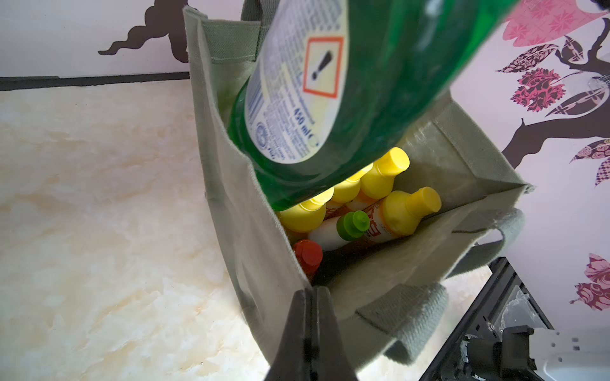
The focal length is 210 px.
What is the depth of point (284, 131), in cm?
10.4
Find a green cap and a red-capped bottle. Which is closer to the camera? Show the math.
Green cap: at (352, 225), depth ≈ 24.4 cm
Red-capped bottle: at (309, 255), depth ≈ 19.8 cm
Depths: 19.8 < 24.4
Answer: red-capped bottle
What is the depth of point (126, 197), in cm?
32.9
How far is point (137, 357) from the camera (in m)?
0.268
